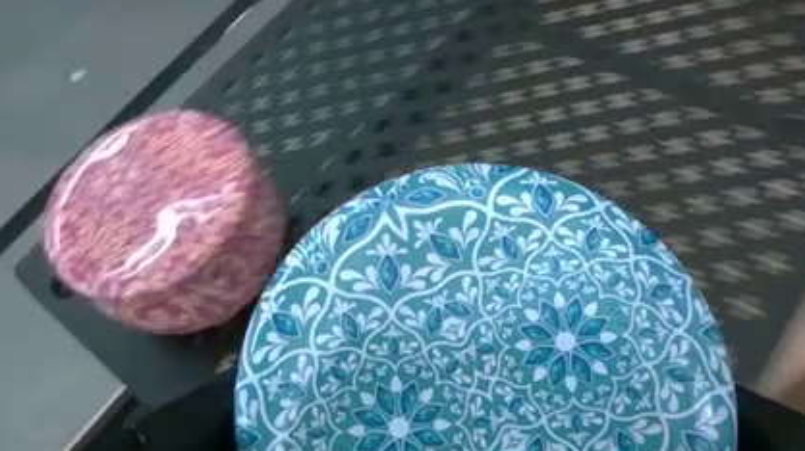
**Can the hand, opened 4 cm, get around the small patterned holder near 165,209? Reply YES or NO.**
NO

